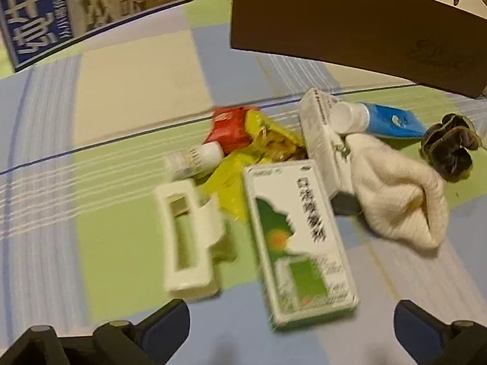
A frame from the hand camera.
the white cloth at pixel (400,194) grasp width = 8.4 cm
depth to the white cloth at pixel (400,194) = 25.7 cm
